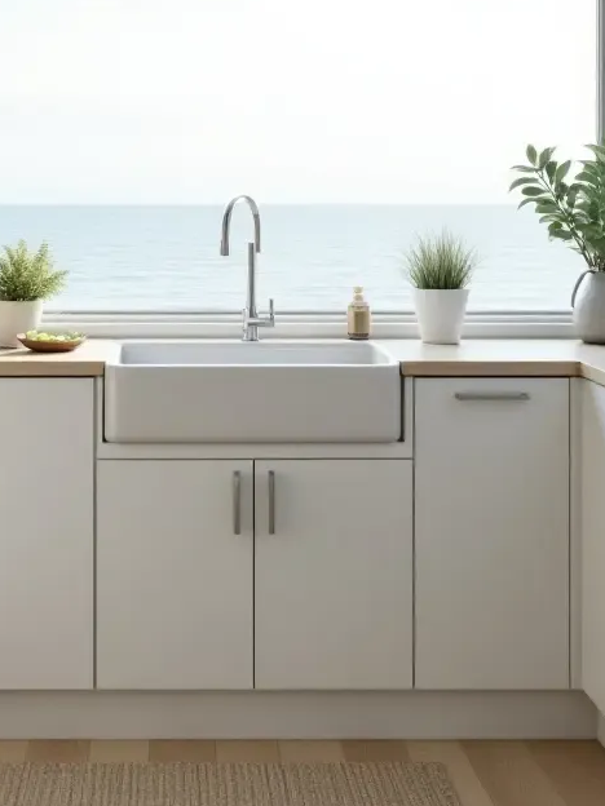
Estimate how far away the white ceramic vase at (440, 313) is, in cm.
363.9
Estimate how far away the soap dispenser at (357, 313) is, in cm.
372.9
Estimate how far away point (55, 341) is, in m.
3.410
